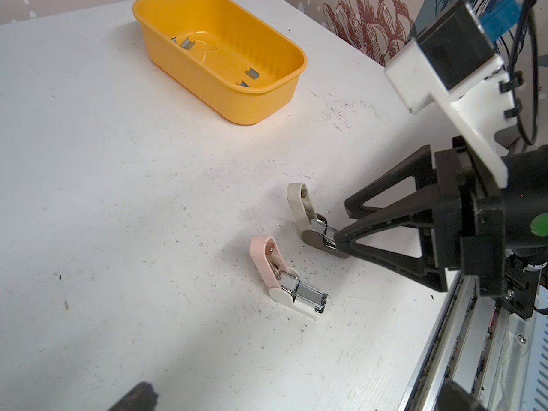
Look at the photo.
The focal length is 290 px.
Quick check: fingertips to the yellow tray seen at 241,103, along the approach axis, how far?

35.6 centimeters

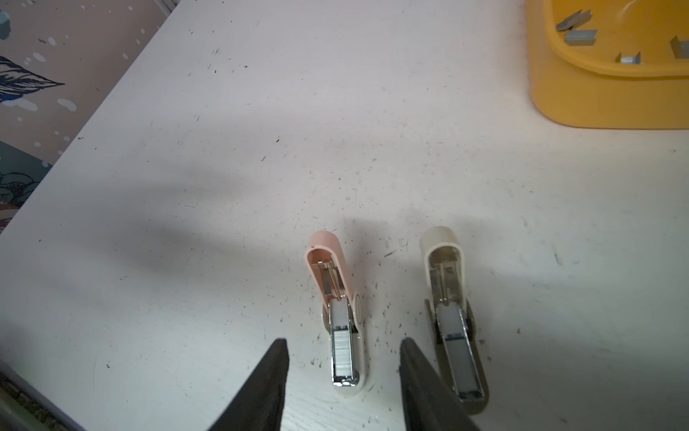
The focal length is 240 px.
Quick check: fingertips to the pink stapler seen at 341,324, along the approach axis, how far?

6.3 centimeters

